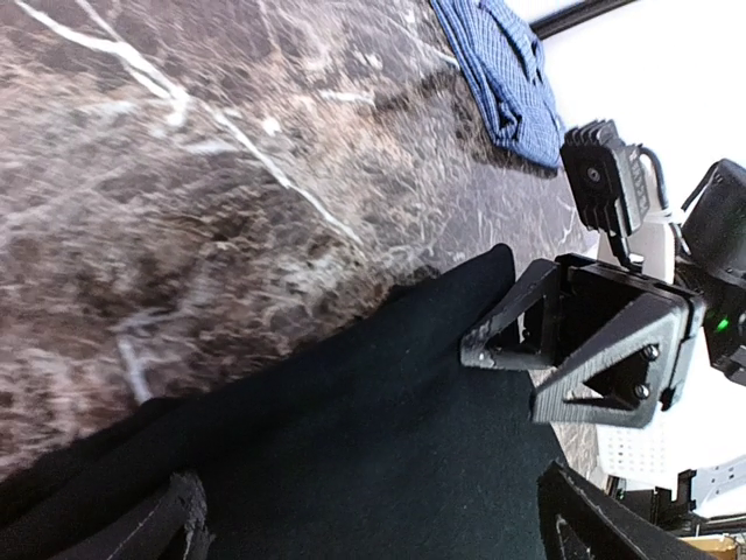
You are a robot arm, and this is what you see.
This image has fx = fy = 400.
To put the cloth located at (498, 51) at the black garment located at (371, 448), which way in the frame must it move? Choose up or down.
(a) down
(b) up
a

gripper right or left of the cloth located at (498, 51)?
(a) right
(b) left
b

To place the black garment located at (371, 448) at the cloth located at (498, 51), which direction across the image would it travel, left or right?
(a) right
(b) left
a

Measured from the camera, is the cloth located at (498, 51) closer or farther than the black garment located at (371, 448)?
(a) farther
(b) closer
a

